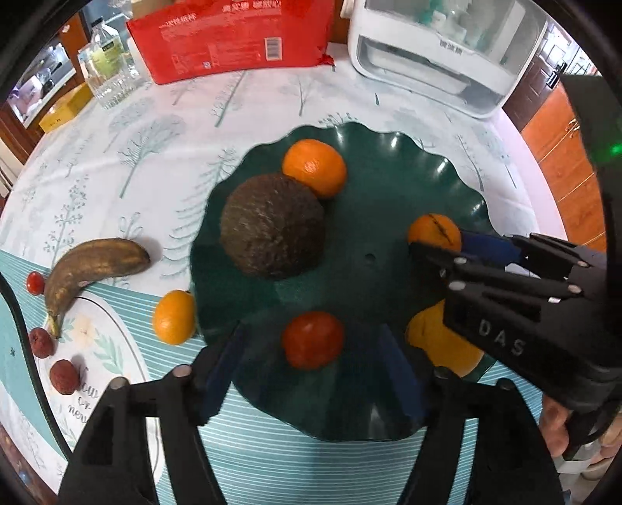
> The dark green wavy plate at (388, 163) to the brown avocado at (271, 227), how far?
133 mm
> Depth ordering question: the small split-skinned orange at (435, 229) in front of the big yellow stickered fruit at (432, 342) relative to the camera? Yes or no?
no
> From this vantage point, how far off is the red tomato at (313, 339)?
121 mm
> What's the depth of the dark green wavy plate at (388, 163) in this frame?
186 mm
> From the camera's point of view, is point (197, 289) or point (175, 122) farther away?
point (175, 122)
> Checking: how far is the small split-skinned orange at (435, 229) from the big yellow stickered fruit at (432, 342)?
72 mm
